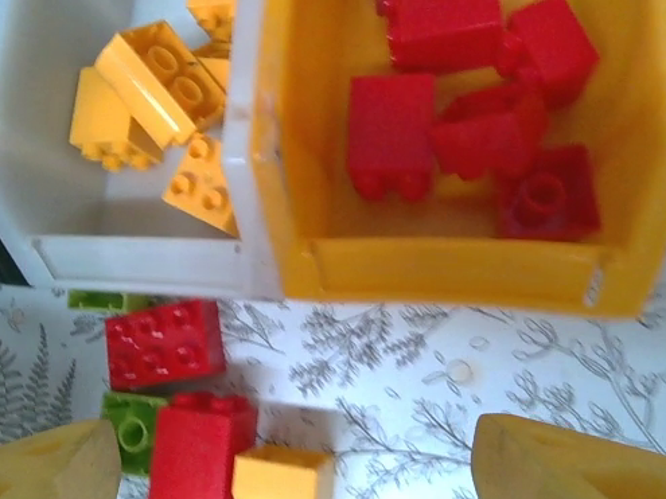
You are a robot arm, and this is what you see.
[INFO] fingertips to the white bin near [139, 266] along approach axis: 121 millimetres
[INFO] L/R offset to the white bin near [139, 266]: Left: 62 millimetres
